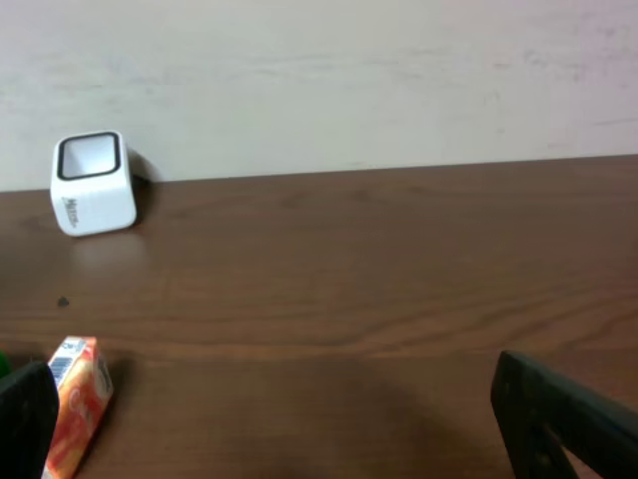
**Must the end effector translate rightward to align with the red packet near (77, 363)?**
no

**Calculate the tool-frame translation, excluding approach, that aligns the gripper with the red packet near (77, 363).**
11.4 centimeters left, 10.4 centimeters down

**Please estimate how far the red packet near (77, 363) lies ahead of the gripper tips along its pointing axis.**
roughly 13.0 centimeters

